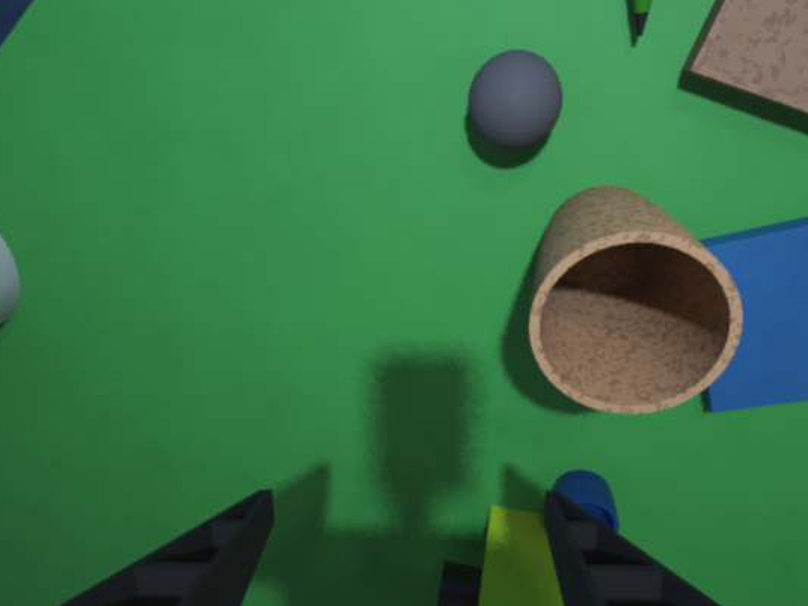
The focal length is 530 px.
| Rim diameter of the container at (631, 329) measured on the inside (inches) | 2.2 |
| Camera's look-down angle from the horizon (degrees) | 63 |
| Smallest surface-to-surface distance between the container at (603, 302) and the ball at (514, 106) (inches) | 1.1 |
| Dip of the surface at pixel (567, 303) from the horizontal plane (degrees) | 86 |
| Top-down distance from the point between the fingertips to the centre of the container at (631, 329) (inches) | 3.0 |
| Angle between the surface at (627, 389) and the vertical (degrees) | 0 |
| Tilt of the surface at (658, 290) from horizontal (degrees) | 86 |
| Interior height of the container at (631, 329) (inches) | 3.6 |
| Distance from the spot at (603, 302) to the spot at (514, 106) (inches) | 3.9 |
